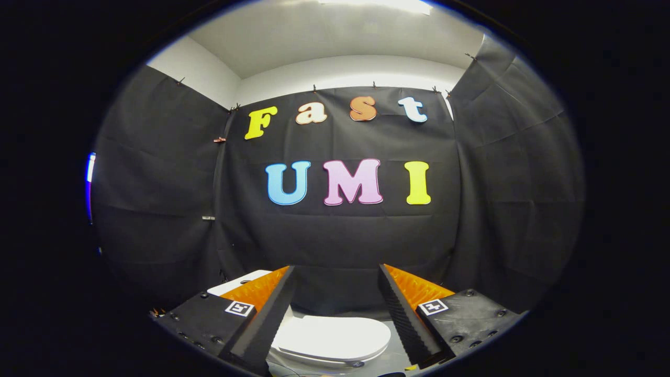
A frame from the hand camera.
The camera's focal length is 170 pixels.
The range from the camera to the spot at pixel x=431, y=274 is 86.2 cm.
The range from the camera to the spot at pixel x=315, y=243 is 98.3 cm.
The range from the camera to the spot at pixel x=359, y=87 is 123.4 cm.
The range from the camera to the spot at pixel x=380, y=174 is 101.4 cm.
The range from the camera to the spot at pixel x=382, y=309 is 87.4 cm.
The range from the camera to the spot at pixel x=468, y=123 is 84.1 cm.
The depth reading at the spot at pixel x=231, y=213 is 111.2 cm.
